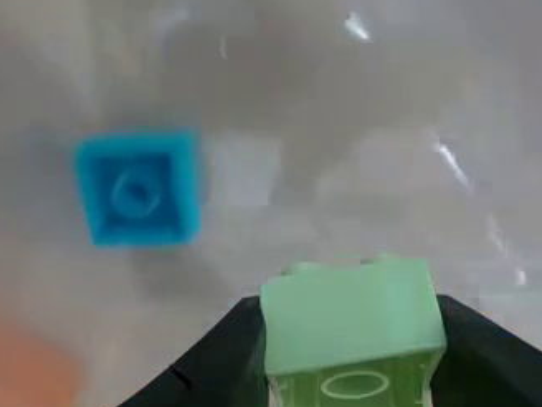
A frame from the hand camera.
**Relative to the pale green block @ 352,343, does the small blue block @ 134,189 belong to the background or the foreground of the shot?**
The background.

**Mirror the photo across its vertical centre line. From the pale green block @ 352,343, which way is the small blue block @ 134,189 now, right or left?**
Right.

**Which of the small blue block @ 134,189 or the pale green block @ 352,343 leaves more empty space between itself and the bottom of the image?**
The small blue block.

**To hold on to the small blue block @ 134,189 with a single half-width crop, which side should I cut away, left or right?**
Right.

